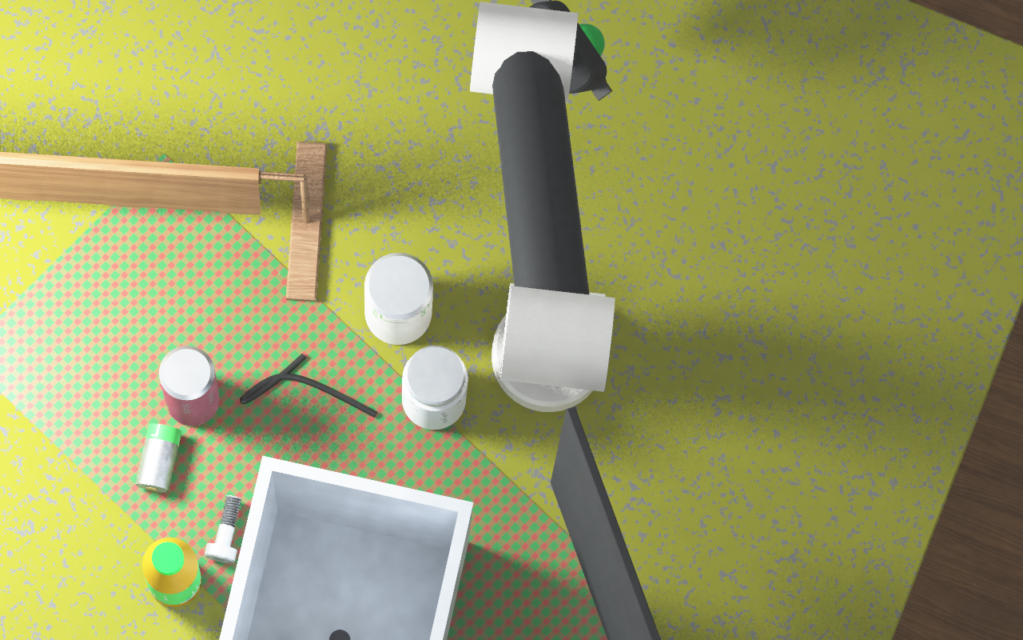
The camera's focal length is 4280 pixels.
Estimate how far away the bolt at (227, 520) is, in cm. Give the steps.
Actual size: about 6.6 cm
Edge pixels: (218, 560), (234, 496)
Apparent size = sqrt((234 - 218)^2 + (560 - 496)^2) = 66 px
Depth = focal length * actual size / apparent size = 4280 * 6.6 / 66 = 428.0 cm
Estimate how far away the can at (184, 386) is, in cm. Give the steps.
Actual size: about 5.1 cm
Edge pixels: (163, 392), (216, 379)
Apparent size = sqrt((216 - 163)^2 + (392 - 379)^2) = 55 px
Depth = focal length * actual size / apparent size = 4280 * 5.1 / 55 = 396.9 cm
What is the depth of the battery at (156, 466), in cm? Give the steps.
Actual size: about 6.5 cm
Edge pixels: (151, 490), (165, 425)
Apparent size = sqrt((165 - 151)^2 + (490 - 425)^2) = 66 px
Depth = focal length * actual size / apparent size = 4280 * 6.5 / 66 = 421.5 cm
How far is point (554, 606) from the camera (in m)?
4.164
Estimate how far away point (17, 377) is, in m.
4.198
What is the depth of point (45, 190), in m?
4.136
